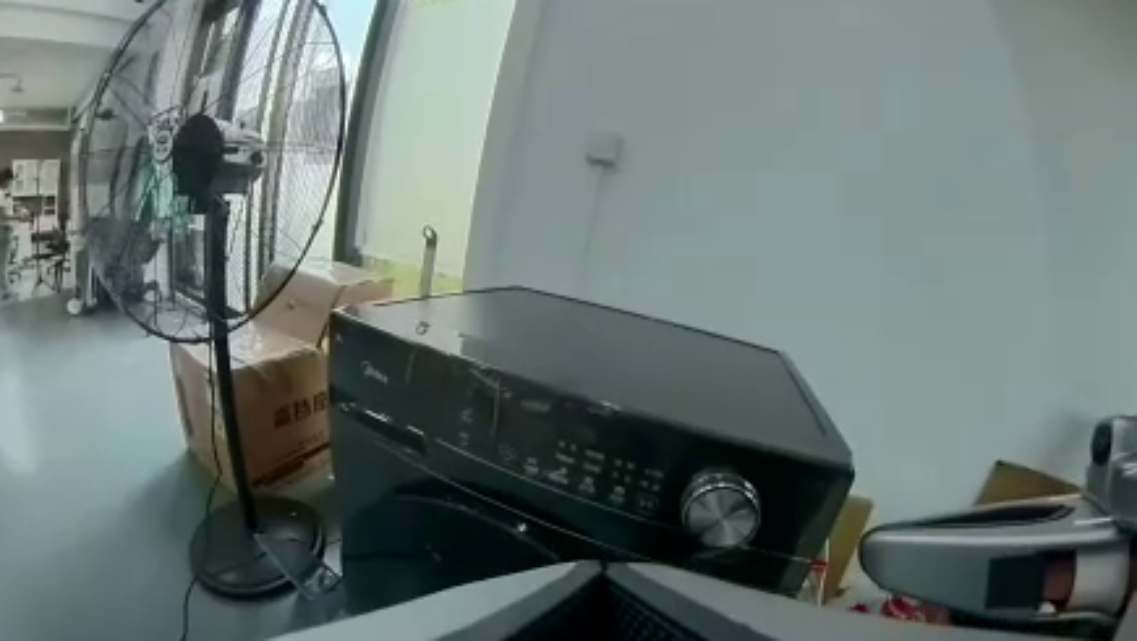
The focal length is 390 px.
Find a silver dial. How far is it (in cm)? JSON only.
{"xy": [720, 506], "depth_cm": 30.6}
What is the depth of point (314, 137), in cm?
168.7
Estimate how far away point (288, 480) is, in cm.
119.9
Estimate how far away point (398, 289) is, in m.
1.708
